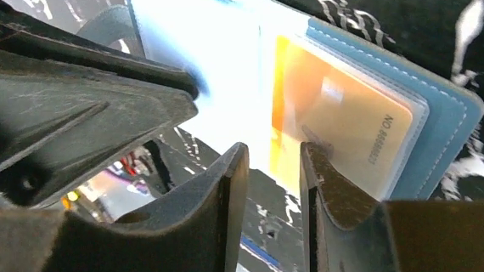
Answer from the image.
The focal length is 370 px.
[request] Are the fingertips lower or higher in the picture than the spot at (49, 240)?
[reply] Higher.
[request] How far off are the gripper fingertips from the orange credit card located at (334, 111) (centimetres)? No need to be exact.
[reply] About 3 centimetres.
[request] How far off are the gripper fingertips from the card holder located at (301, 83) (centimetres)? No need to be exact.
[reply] About 3 centimetres.
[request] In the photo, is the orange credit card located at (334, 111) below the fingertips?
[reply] No.
